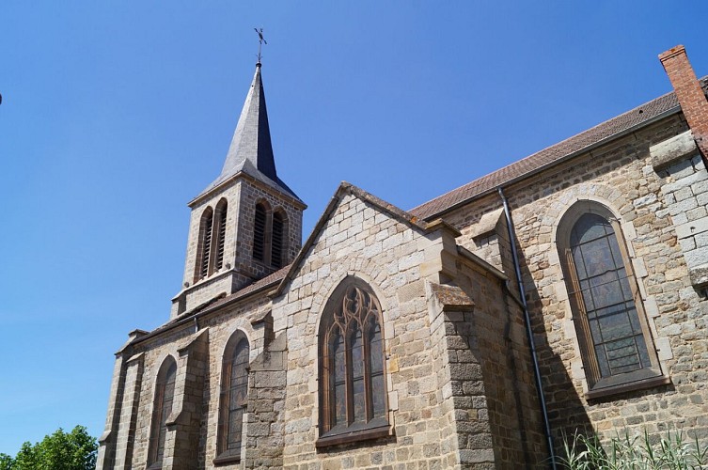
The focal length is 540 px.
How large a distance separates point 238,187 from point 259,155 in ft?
11.3

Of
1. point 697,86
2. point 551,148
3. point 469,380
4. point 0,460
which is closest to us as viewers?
point 469,380

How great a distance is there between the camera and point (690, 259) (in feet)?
27.9

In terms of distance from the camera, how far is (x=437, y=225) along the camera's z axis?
8.80 meters

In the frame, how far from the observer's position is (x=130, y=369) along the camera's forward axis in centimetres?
1964

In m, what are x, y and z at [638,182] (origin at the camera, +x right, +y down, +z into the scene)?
(5.25, -0.96, 9.98)

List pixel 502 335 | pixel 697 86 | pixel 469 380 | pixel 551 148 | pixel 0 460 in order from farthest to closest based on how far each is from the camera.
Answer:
1. pixel 0 460
2. pixel 551 148
3. pixel 697 86
4. pixel 502 335
5. pixel 469 380

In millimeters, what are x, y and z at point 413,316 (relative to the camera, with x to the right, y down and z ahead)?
(956, 1313, 8742)

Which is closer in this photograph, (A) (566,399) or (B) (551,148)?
(A) (566,399)

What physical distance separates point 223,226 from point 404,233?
16354mm

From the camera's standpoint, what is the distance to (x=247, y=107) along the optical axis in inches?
1156

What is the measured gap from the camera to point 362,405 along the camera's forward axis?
361 inches

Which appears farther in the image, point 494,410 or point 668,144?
point 668,144

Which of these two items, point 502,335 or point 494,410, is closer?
point 494,410

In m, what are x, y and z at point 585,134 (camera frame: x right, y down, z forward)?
(5.98, -2.59, 13.99)

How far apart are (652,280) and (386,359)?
4.74m

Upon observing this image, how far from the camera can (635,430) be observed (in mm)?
8500

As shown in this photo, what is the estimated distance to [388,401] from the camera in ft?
28.1

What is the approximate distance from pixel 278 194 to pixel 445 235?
17.4m

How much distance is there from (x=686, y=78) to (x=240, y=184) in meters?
17.1

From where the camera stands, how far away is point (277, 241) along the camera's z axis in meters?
24.9

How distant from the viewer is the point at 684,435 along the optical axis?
8086mm

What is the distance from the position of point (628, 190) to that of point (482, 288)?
135 inches
